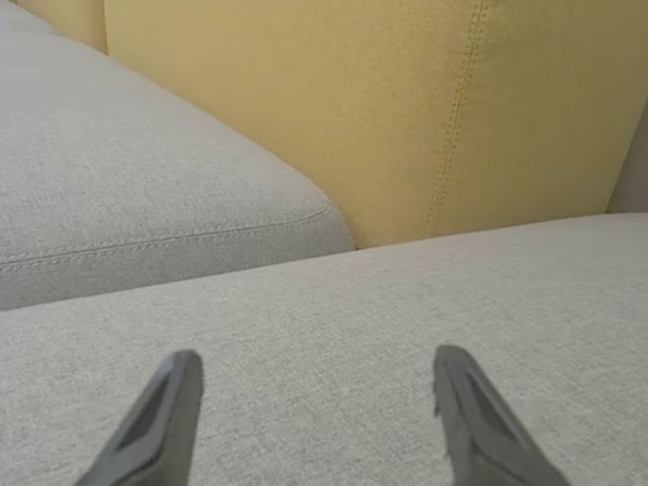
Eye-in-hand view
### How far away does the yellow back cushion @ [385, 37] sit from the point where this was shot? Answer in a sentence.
The range from the camera to the yellow back cushion @ [385, 37] is 0.574 m.

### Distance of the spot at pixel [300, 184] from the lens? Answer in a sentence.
Looking through the camera, the spot at pixel [300, 184] is about 0.595 m away.

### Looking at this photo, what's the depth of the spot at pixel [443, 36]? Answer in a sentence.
The depth at the spot at pixel [443, 36] is 0.528 m.

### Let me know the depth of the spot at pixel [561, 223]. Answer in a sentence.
The spot at pixel [561, 223] has a depth from the camera of 0.507 m.

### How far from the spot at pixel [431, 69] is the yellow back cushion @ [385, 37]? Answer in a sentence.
Between the yellow back cushion @ [385, 37] and the spot at pixel [431, 69], the distance is 0.062 m.

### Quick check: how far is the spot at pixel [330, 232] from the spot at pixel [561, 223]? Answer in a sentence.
The 3D distance between the spot at pixel [330, 232] and the spot at pixel [561, 223] comes to 0.205 m.

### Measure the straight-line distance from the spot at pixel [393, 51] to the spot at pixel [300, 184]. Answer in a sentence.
The straight-line distance between the spot at pixel [393, 51] and the spot at pixel [300, 184] is 0.150 m.

